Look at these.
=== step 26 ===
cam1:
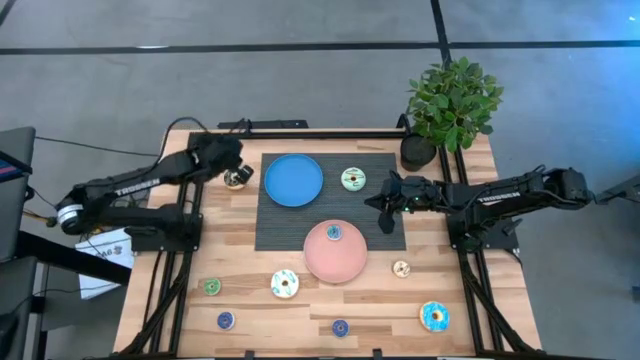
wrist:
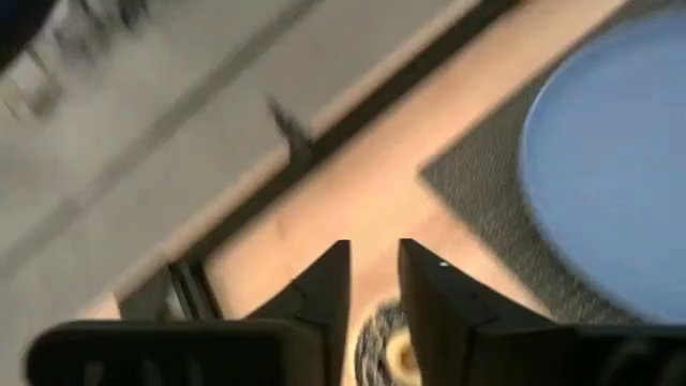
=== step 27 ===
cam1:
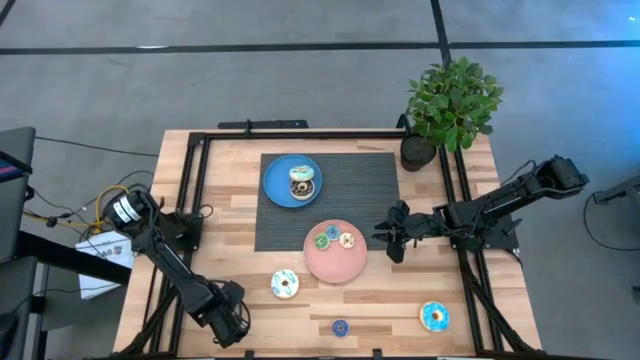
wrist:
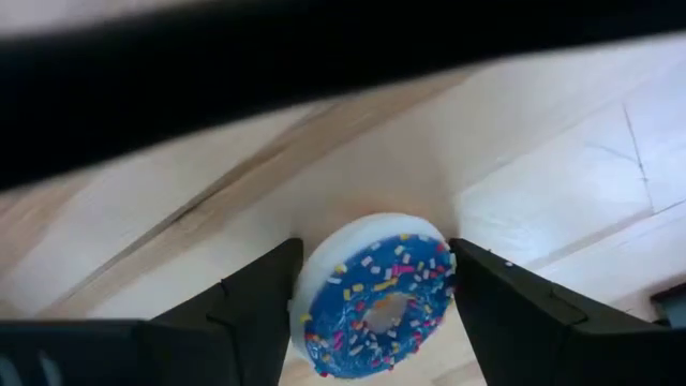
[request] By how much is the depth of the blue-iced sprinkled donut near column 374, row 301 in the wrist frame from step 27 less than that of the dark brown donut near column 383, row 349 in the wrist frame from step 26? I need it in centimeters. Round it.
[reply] 12 cm
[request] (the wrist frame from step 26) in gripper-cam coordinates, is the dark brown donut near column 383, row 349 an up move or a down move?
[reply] down
